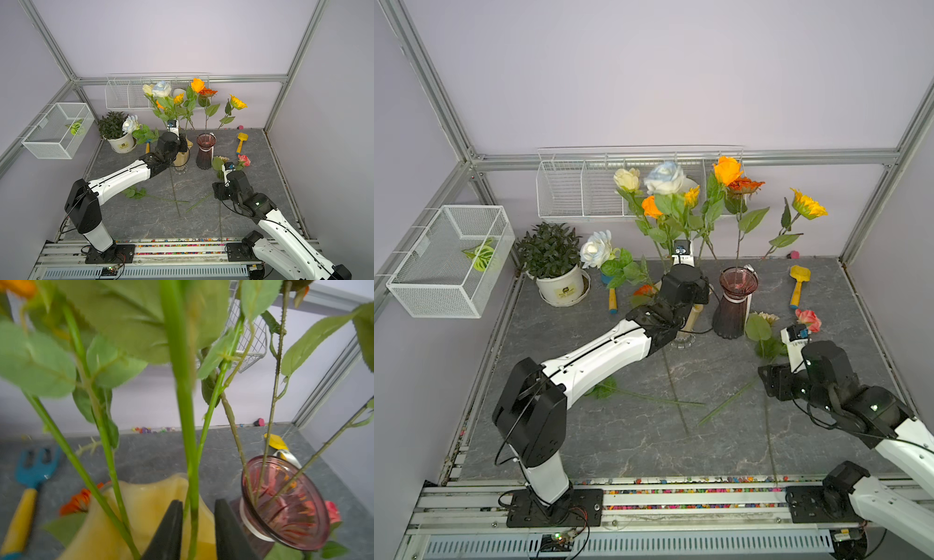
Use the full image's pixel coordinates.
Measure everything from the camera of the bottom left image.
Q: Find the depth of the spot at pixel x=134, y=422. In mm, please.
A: About 499 millimetres
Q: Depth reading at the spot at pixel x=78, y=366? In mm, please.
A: About 94 millimetres
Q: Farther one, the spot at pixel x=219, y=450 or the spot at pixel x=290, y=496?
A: The spot at pixel x=219, y=450
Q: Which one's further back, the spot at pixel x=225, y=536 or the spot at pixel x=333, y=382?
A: The spot at pixel x=333, y=382
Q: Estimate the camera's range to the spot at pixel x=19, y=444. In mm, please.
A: About 417 millimetres
